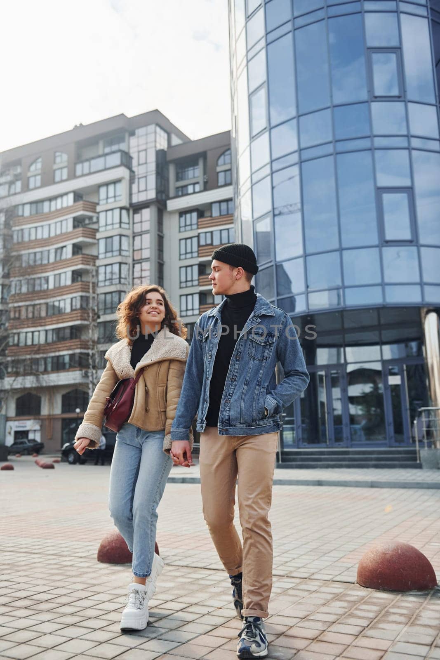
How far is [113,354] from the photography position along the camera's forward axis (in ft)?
13.6

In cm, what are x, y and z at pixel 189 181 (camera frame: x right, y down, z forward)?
(-265, -1268, 4956)

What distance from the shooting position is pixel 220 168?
4678 cm

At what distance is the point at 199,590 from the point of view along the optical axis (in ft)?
14.2

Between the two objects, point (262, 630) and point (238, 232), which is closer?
point (262, 630)

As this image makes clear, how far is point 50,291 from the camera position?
49406 millimetres

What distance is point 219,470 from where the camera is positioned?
3.39 m

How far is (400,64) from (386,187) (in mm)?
4394

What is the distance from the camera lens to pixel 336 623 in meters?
3.50

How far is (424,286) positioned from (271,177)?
6.47 metres

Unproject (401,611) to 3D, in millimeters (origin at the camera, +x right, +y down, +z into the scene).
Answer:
(1172, 1822, 3752)

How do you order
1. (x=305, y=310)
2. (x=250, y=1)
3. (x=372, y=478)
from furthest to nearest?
(x=250, y=1) > (x=305, y=310) > (x=372, y=478)

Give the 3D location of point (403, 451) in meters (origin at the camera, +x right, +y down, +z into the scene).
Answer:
(5.45, 3.60, 17.16)

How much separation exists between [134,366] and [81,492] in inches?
376

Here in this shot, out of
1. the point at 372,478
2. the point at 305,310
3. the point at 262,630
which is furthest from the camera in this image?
the point at 305,310

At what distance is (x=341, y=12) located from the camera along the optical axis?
19.6 metres

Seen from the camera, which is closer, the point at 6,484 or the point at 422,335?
the point at 6,484

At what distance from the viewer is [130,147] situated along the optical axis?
5003cm

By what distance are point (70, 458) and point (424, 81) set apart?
2132cm

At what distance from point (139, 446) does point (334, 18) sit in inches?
788

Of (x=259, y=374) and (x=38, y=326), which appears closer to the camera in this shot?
(x=259, y=374)

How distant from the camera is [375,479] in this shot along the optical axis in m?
12.7

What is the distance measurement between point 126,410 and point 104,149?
52.4 meters
